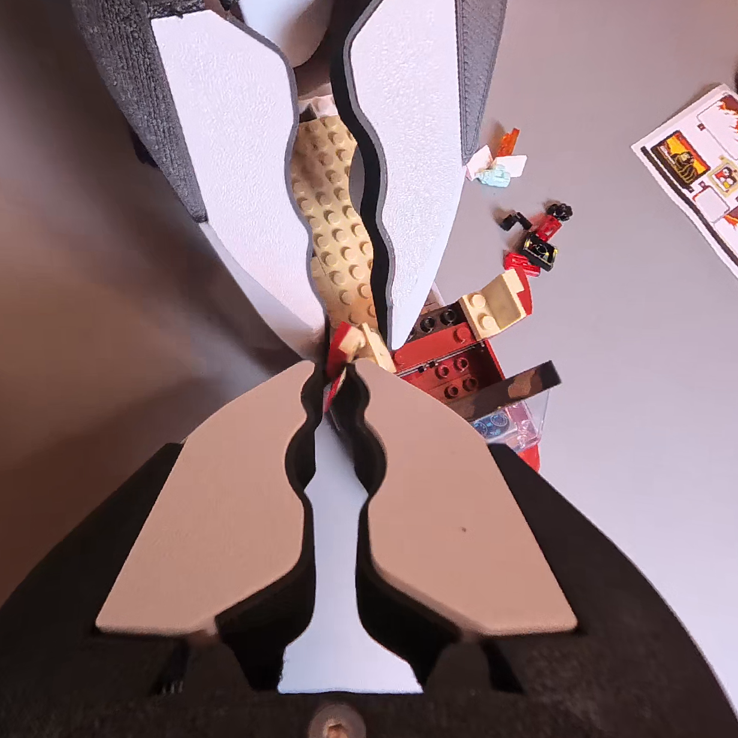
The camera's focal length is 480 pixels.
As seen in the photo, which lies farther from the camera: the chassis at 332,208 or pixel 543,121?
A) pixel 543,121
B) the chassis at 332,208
A
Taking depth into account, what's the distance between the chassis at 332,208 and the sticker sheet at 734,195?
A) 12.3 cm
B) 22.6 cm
B
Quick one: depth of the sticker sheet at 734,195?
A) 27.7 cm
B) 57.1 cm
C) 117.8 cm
A
